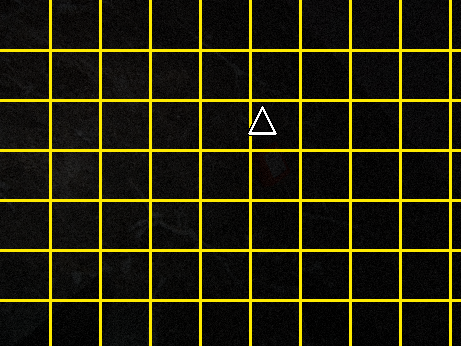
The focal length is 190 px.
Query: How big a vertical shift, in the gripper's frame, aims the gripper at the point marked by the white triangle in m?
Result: 0.025 m up.
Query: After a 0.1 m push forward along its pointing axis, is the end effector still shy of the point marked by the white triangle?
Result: Yes.
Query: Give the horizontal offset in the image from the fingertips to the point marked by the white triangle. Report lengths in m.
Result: 0.091 m right.
